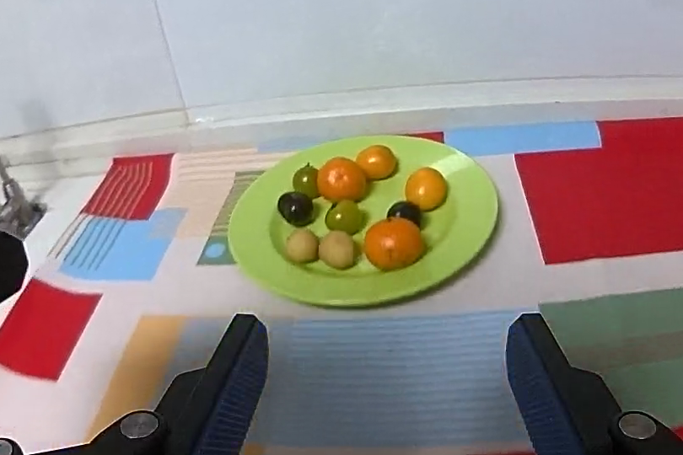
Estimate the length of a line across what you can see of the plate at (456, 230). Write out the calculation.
Real size ≈ 21.5 cm
Edges: (228, 245), (497, 198)
Apparent size = √((497 - 228)² + (245 - 198)²) = 273 px
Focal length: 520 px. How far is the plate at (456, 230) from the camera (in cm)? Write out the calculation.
Depth = focal length · real size / apparent size = 520 · 21.5 / 273 = 41.0 cm
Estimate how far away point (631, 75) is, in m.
0.483
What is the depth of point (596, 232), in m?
0.385
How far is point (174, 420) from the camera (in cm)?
7.6
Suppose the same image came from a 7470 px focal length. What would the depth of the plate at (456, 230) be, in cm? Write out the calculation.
Depth = focal length · real size / apparent size = 7470 · 21.5 / 273 = 588.3 cm
